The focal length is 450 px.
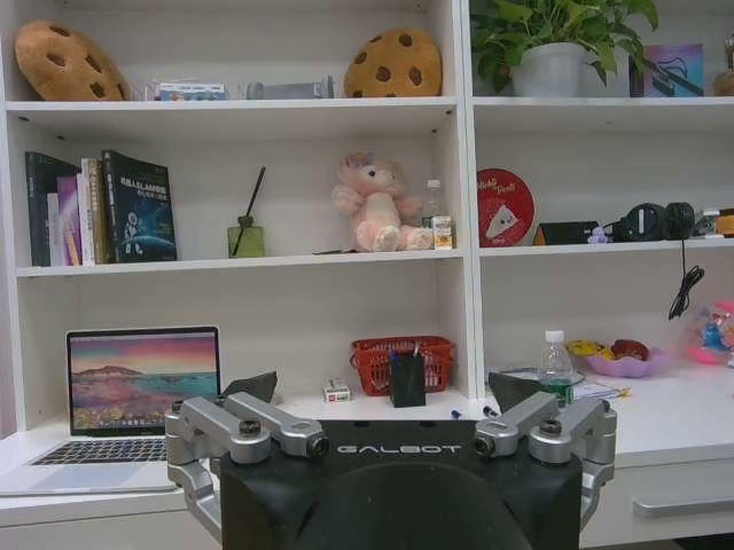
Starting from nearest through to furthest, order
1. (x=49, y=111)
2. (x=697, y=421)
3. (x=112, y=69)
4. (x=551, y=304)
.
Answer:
(x=697, y=421) → (x=49, y=111) → (x=112, y=69) → (x=551, y=304)

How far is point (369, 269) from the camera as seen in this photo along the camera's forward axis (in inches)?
48.42

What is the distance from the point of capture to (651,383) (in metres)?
1.075

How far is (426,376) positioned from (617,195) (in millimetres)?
790

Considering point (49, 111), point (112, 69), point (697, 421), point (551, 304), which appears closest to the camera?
point (697, 421)

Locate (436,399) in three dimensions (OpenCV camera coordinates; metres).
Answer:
(0.173, 0.279, 1.038)

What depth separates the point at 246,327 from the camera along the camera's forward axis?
47.19 inches

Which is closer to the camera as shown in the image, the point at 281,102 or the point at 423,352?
the point at 281,102

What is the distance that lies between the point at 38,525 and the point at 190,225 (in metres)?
0.737

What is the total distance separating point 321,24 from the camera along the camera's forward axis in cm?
119.9

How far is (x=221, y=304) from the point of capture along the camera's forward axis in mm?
1191

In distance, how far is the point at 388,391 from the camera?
1070 mm

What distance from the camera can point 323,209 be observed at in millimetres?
1205

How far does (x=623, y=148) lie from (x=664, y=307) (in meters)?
0.485

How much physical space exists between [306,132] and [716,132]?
1206mm

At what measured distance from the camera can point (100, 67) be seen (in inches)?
40.06

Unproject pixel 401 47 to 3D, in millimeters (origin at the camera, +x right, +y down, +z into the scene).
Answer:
(99, -568, 1091)

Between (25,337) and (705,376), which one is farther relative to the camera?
(705,376)

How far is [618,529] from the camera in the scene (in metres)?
0.715

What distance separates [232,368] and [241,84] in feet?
2.488

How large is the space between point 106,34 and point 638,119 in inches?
54.99

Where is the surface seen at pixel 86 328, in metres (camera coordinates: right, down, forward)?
(-0.713, 0.128, 1.155)

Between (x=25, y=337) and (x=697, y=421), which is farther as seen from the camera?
(x=25, y=337)
